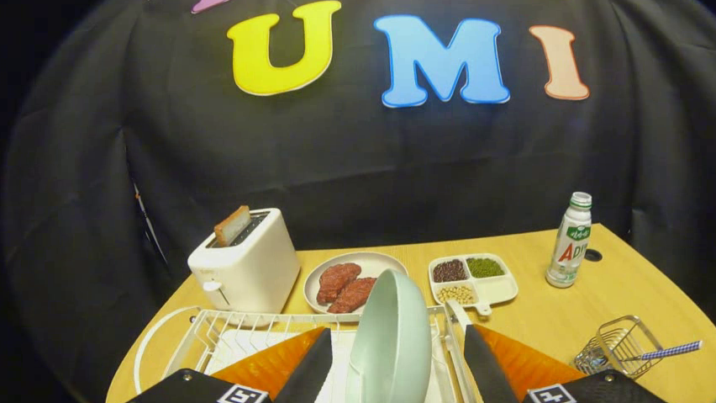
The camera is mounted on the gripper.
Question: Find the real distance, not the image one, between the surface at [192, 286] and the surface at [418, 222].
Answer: 639 millimeters

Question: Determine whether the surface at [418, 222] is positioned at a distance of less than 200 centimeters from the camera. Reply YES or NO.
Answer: YES

